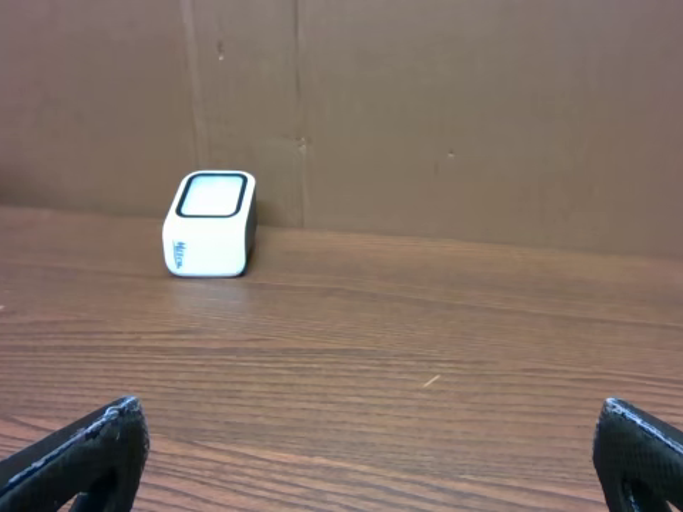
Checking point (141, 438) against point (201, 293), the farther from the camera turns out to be point (201, 293).
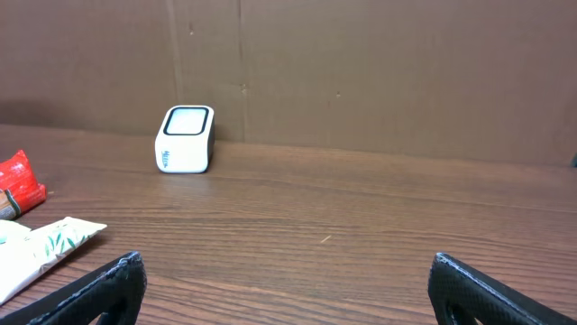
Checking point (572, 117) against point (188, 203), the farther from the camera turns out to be point (572, 117).
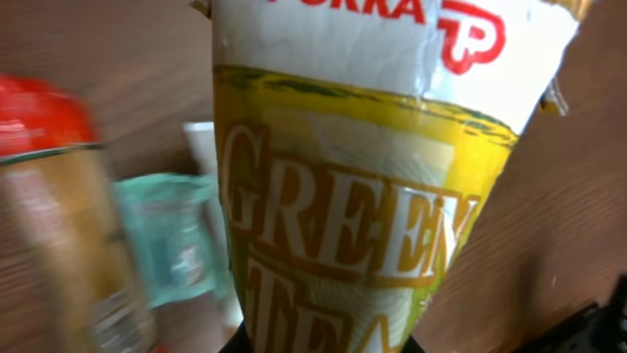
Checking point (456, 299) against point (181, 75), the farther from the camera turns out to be point (456, 299).
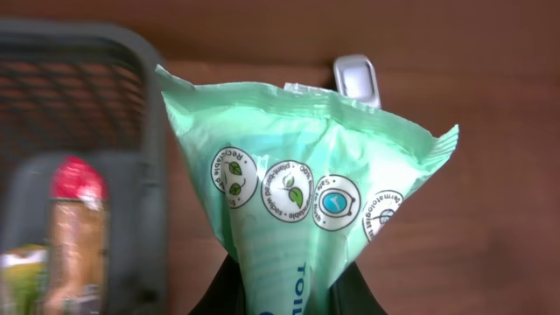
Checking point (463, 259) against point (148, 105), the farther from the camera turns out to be point (463, 259).
